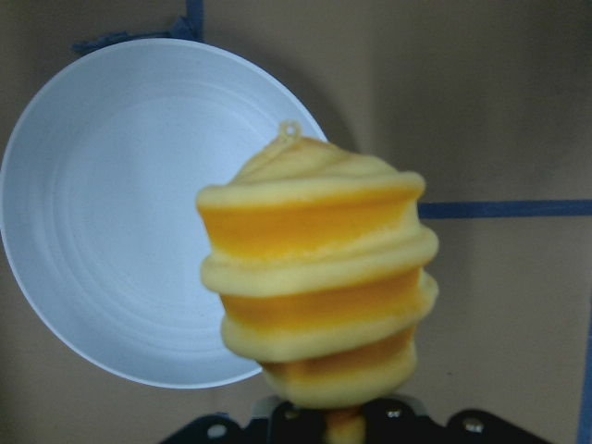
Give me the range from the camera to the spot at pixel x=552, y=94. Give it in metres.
0.218 m
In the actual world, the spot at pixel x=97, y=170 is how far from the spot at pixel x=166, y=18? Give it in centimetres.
8.8 cm
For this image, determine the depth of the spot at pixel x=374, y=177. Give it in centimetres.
10.0 cm
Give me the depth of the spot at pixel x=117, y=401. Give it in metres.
0.259 m
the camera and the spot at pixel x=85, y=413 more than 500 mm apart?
No
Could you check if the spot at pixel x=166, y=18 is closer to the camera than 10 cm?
No
